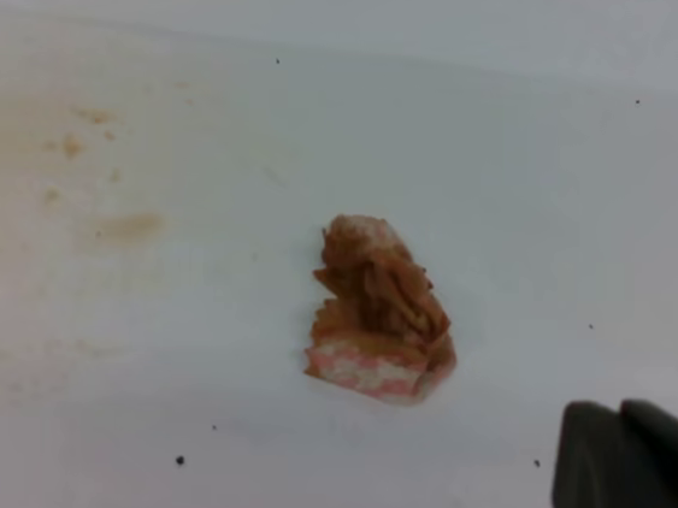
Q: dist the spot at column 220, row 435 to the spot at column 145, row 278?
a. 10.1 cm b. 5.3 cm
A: a
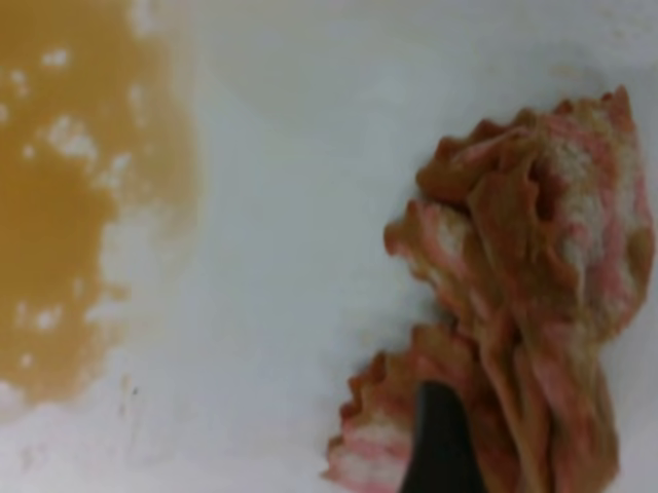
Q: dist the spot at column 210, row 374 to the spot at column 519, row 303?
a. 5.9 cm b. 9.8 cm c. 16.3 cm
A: b
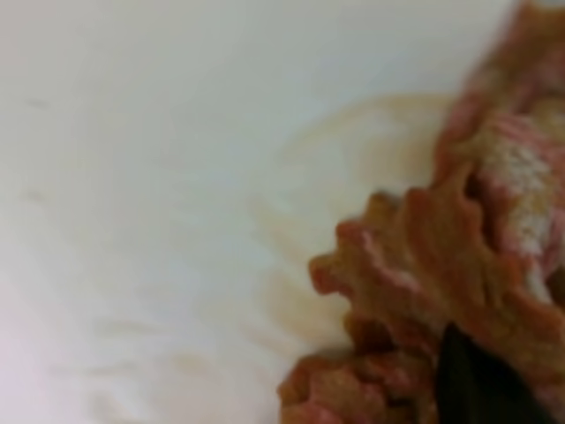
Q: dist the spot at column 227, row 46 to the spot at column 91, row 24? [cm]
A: 3.2 cm.
